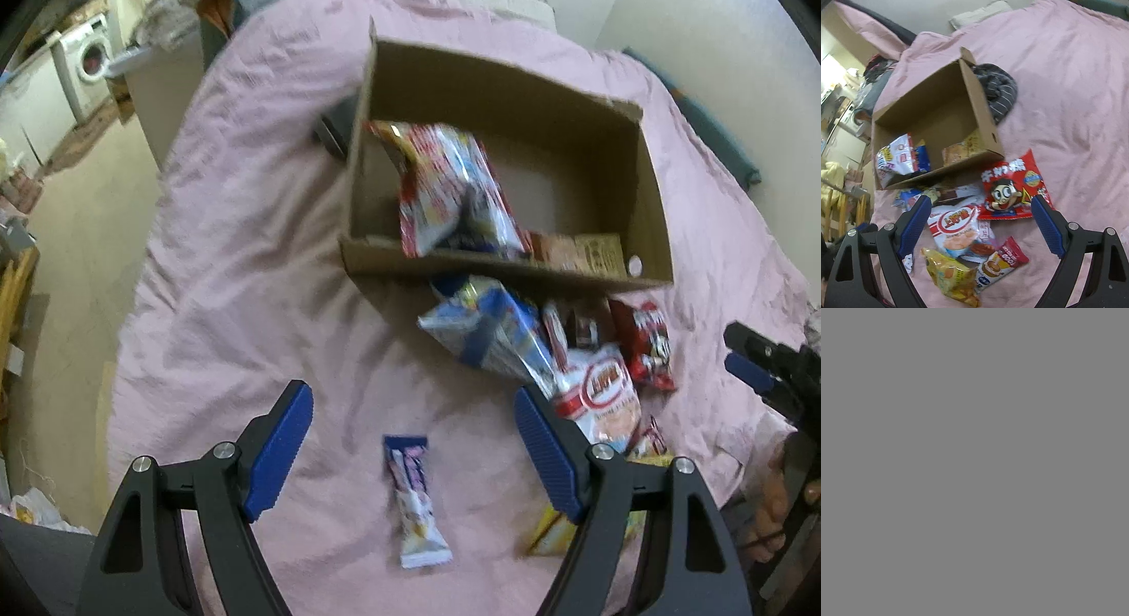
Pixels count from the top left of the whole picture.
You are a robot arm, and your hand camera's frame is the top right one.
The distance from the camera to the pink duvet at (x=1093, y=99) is 0.196 m.
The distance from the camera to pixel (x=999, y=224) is 0.198 m.
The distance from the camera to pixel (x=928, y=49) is 0.759 m.
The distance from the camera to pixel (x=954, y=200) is 0.225 m.
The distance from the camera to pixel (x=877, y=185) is 0.276 m.
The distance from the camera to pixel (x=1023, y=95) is 0.294 m.
